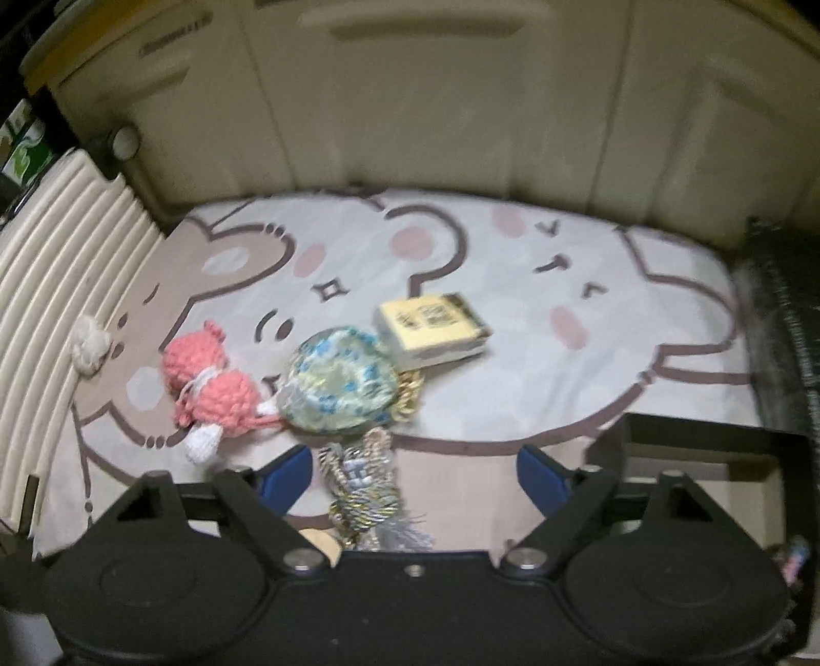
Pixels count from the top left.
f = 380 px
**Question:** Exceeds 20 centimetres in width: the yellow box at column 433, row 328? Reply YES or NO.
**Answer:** NO

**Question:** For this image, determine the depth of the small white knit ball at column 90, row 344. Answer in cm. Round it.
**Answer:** ~31 centimetres

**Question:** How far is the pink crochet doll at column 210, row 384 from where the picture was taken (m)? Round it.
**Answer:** ~0.24 metres

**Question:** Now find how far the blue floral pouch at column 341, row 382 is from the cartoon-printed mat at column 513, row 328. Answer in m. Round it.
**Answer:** ~0.15 metres

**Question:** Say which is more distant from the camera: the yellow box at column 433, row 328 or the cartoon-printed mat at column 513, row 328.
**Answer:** the cartoon-printed mat

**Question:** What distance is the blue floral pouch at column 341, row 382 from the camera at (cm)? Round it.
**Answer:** ~26 centimetres

